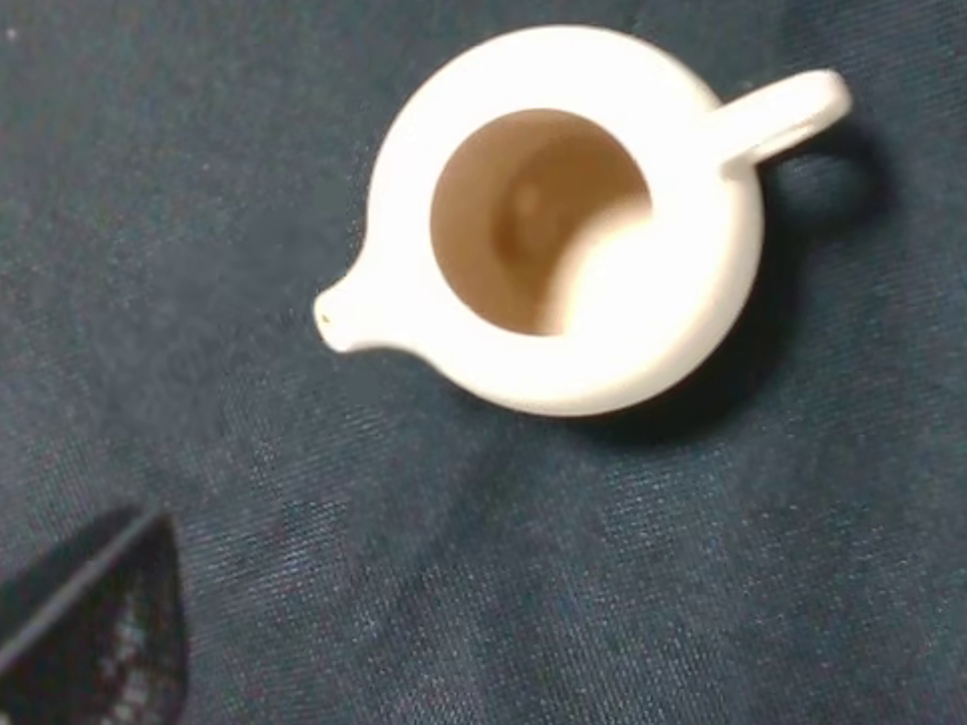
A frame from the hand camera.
Q: Edge to edge, how wide is the small cup?
1) 84 mm
2) 44 mm
3) 159 mm
A: 1
Q: How far does the camera sit from the small cup?
1) 1222 mm
2) 304 mm
3) 152 mm
4) 610 mm
A: 2
